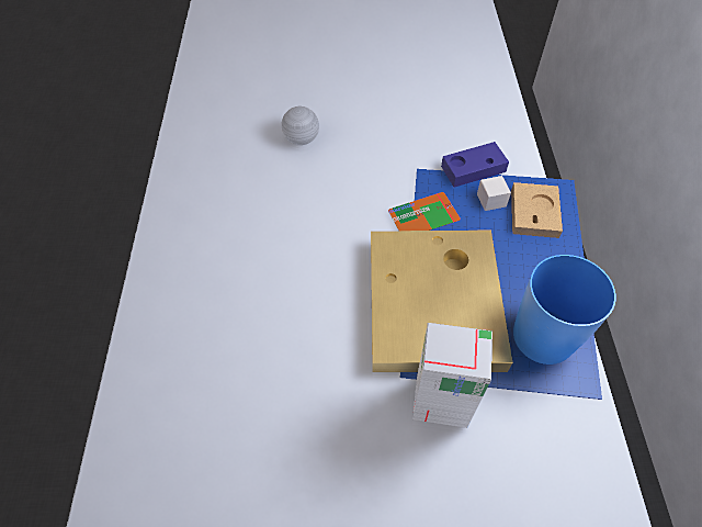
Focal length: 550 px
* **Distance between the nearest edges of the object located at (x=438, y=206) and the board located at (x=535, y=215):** 7 cm
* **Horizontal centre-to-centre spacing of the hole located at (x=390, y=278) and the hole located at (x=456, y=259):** 9 cm
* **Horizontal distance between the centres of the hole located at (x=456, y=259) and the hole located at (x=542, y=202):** 16 cm
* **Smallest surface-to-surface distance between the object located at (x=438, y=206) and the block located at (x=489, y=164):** 2 cm
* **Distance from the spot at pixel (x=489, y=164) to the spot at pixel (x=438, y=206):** 10 cm
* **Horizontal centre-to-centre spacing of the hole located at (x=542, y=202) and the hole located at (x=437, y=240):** 16 cm
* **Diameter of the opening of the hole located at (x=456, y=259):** 3 cm
